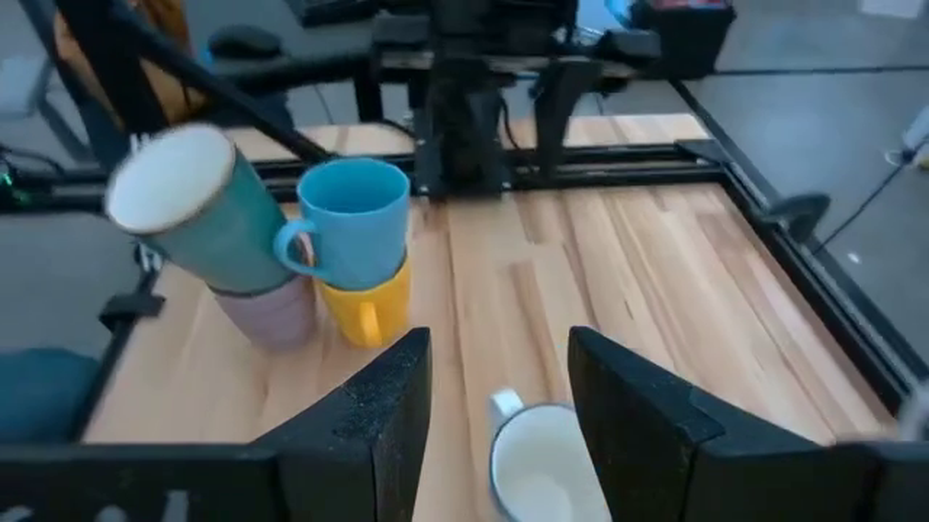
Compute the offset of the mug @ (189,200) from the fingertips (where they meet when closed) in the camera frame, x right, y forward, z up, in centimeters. (-18.3, 19.2, 5.9)
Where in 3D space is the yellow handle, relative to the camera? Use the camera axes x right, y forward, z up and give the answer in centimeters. (-7.7, 39.9, -4.2)
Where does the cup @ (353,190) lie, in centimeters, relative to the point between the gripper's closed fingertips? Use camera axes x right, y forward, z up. (-10.3, 30.8, 8.3)
